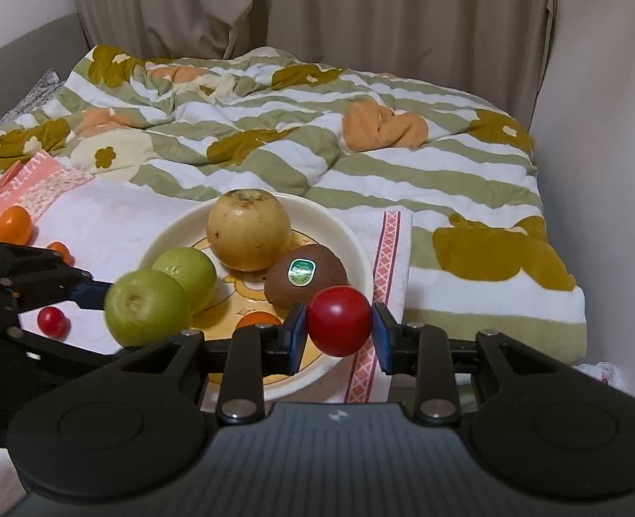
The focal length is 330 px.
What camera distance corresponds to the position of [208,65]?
3.642ft

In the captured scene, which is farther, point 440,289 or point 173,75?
point 173,75

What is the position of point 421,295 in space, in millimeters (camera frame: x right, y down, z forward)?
(135, 49, 431)

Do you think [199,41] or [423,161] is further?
[199,41]

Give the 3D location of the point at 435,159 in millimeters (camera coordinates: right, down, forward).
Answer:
(267, -222, 716)

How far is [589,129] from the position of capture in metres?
0.600

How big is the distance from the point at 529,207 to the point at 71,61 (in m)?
1.973

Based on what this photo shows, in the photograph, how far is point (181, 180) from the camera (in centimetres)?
70.3

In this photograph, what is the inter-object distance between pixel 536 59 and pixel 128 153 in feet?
4.293

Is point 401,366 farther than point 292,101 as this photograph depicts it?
No

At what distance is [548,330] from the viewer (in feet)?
1.159

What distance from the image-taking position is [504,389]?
0.060 metres

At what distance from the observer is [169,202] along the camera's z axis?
389 millimetres

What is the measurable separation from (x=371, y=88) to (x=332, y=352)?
3.347 feet

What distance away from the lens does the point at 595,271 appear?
1.862ft

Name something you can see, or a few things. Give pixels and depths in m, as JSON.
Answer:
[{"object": "small red tomato", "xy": [52, 322], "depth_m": 0.238}, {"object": "white cloth", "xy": [106, 219], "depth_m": 0.350}, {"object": "kiwi", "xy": [305, 280], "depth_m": 0.243}]

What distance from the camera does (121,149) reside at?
0.739 meters

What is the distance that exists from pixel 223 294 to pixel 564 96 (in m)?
1.050
